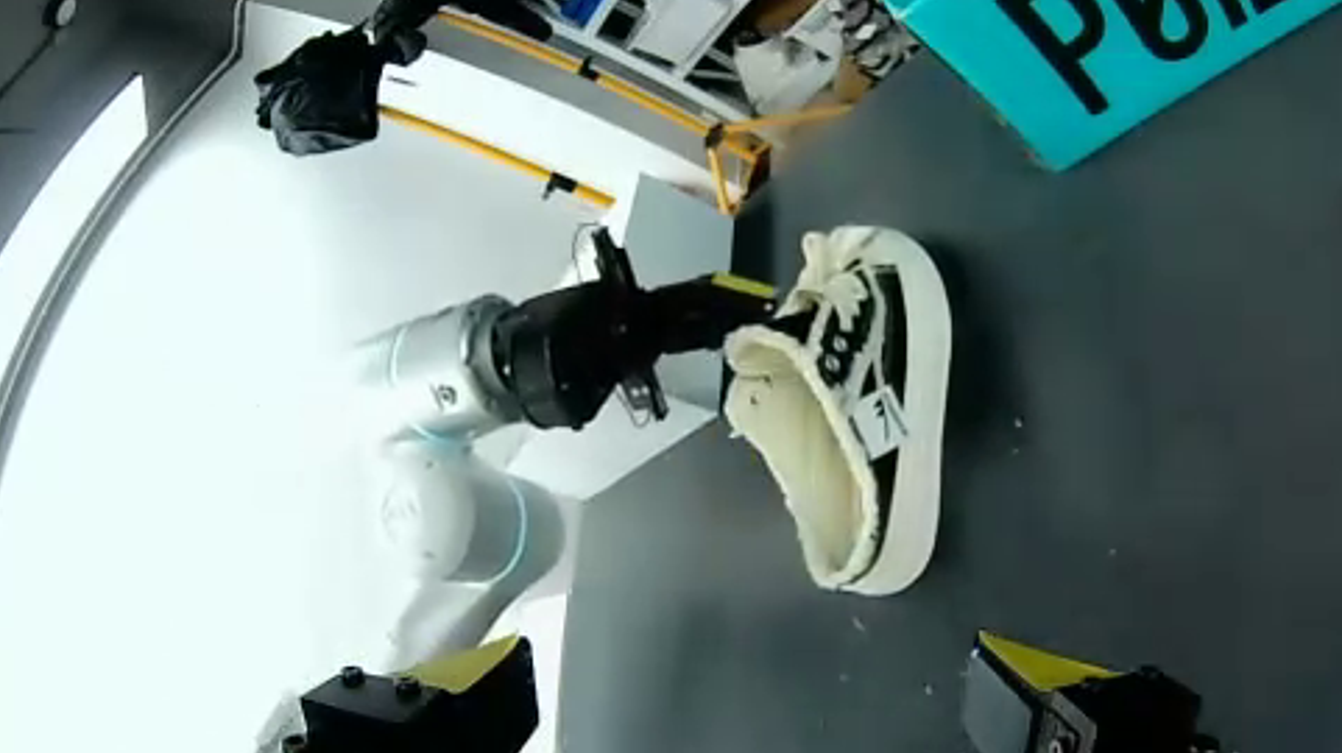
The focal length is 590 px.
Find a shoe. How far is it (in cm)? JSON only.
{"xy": [852, 436], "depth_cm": 32.0}
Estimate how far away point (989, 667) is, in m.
0.099
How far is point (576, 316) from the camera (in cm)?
33.9
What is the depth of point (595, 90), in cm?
198.4
